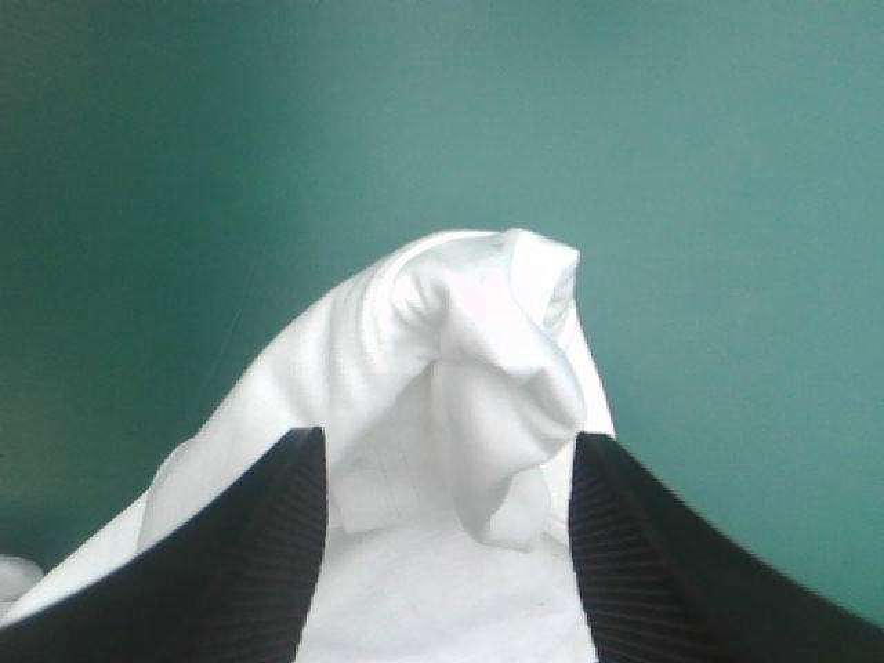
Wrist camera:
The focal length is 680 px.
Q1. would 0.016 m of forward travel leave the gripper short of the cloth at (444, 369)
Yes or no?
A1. yes

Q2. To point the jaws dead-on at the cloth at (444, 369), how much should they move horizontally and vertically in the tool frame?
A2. left 0.001 m; up 0.008 m

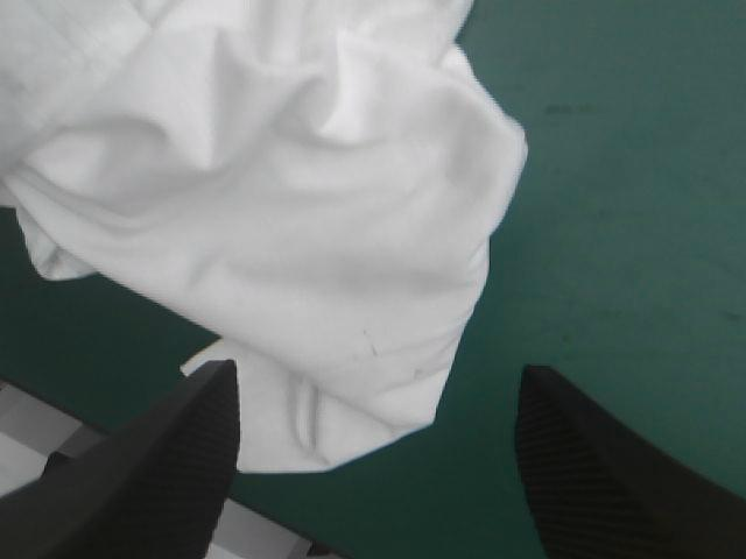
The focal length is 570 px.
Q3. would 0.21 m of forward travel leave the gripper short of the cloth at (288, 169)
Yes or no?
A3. no

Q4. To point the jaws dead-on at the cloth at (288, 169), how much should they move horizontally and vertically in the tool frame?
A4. left 0.034 m; up 0.024 m

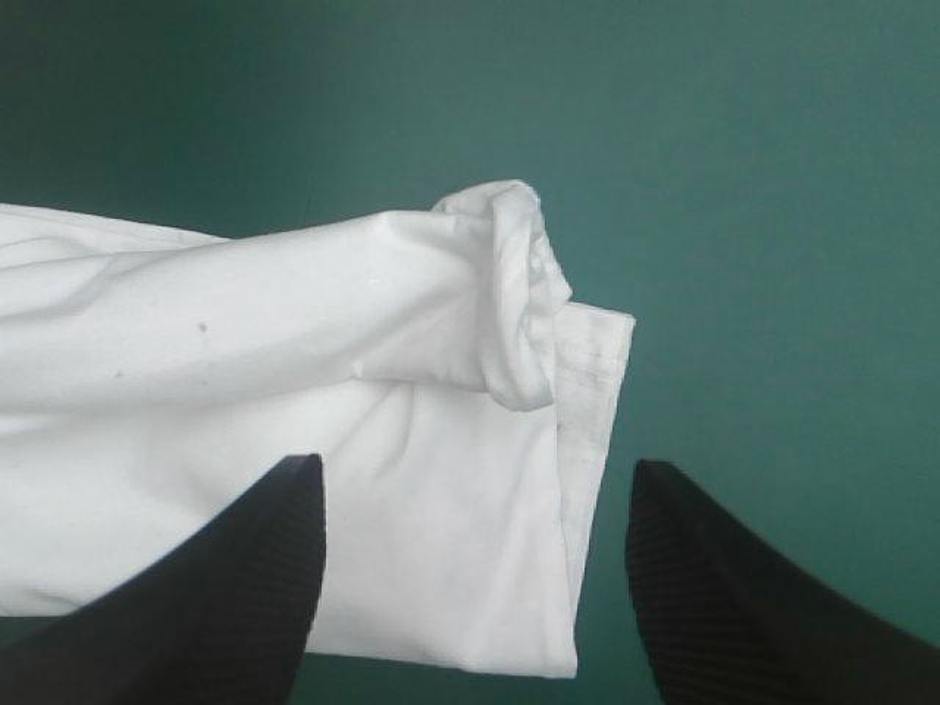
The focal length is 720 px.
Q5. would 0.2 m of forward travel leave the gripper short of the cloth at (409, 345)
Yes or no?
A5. no

